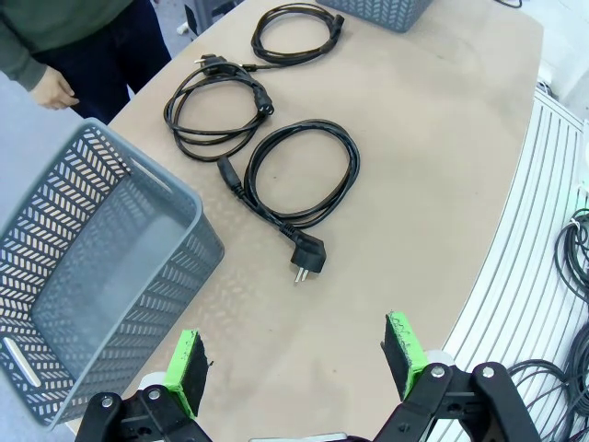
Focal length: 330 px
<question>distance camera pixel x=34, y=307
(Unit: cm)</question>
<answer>37.9 centimetres</answer>
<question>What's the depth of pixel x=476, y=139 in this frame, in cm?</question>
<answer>43.6 centimetres</answer>
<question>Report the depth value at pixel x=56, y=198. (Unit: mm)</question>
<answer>350 millimetres</answer>
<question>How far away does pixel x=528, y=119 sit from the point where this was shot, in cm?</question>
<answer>44.7 centimetres</answer>
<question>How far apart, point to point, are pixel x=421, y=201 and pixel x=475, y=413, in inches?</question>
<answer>13.9 inches</answer>
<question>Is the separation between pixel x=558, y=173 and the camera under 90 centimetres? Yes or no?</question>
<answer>Yes</answer>
